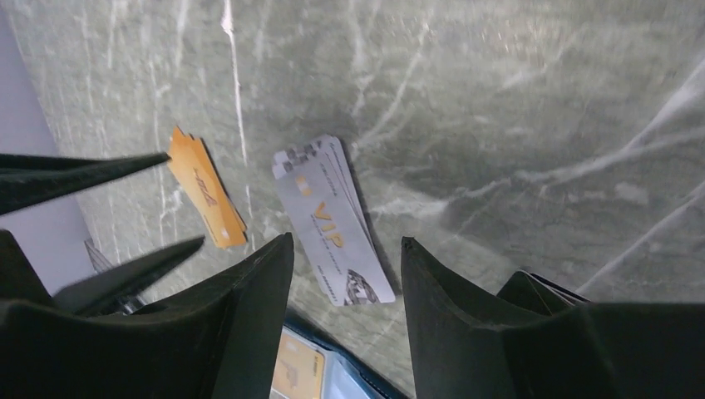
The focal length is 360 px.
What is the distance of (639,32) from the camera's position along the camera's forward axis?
95 millimetres

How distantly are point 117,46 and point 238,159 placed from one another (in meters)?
0.166

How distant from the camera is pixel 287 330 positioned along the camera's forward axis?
258 mm

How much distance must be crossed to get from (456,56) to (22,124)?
699 mm

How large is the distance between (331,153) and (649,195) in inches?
5.00

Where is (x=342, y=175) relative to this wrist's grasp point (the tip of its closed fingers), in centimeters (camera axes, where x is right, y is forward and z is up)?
(-0.3, 3.4, 3.0)

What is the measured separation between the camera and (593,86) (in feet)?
0.348

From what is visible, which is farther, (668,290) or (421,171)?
(421,171)

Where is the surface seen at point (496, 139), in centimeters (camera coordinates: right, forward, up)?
(5.0, 13.0, 2.1)

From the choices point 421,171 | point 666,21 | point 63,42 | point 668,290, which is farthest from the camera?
point 63,42

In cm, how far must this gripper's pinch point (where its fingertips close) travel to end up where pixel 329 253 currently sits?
6.2

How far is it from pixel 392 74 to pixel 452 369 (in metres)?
0.116

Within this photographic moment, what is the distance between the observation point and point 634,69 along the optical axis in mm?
99

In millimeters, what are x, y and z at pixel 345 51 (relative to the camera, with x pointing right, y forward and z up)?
(-6, 157, 64)

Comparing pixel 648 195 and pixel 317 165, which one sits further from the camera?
pixel 317 165

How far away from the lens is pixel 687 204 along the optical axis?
102 millimetres

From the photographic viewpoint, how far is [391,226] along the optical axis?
177mm

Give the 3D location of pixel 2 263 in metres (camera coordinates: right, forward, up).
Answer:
(-0.160, 0.161, -0.030)

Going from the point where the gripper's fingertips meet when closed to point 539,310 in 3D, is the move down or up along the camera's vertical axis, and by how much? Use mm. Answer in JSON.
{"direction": "down", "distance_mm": 25}

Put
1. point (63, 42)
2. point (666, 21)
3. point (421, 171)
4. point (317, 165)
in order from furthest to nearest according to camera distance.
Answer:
point (63, 42), point (317, 165), point (421, 171), point (666, 21)

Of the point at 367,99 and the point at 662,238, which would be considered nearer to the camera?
the point at 662,238

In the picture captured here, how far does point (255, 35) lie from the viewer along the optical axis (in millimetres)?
189

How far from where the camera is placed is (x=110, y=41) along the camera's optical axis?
0.302 metres

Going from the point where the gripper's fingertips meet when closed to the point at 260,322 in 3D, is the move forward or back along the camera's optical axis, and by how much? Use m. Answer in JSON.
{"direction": "back", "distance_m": 0.051}

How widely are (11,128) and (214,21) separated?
1.833 feet

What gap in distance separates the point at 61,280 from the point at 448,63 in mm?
843

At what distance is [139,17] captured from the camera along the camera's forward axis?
25.8 cm
